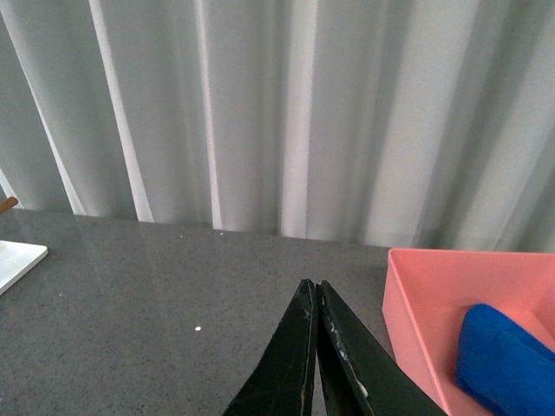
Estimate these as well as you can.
What's the depth to the towel at (504,360)?
0.364 m
What distance separates the spot at (266,316) from the camera?
0.507 m
distance camera the spot at (551,80)
0.468 m
